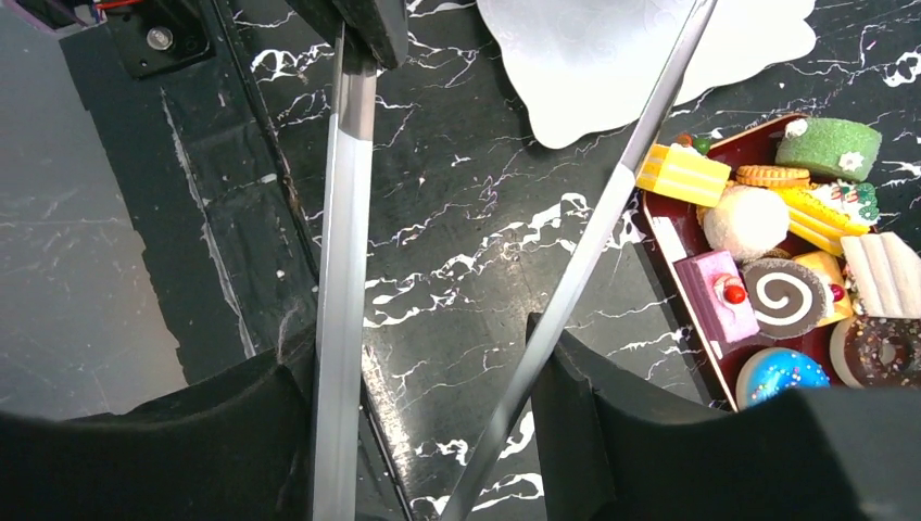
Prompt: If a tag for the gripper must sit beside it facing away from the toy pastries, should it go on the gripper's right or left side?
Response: left

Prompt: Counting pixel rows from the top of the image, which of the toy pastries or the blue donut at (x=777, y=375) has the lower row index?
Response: the toy pastries

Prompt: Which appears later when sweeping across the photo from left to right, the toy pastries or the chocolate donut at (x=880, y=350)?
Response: the chocolate donut

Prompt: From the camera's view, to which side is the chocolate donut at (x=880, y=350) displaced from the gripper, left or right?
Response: right

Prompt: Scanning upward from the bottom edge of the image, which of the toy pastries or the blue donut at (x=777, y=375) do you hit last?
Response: the toy pastries

